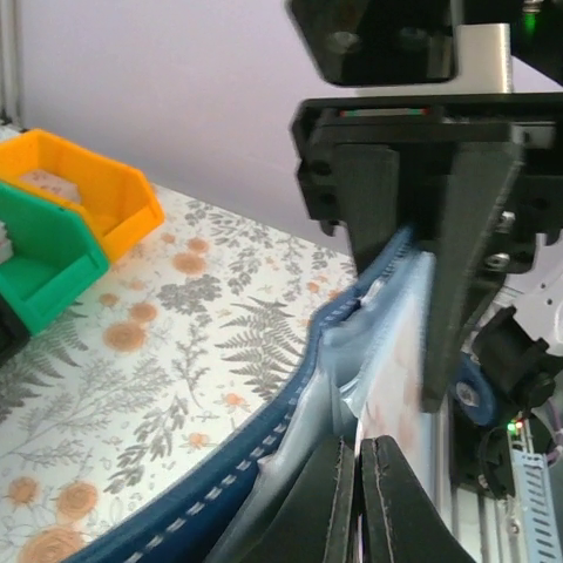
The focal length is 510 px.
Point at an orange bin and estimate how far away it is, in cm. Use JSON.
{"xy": [121, 211], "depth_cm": 64.4}
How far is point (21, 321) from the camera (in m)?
0.44
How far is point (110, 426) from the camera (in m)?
0.44
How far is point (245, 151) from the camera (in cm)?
78.0
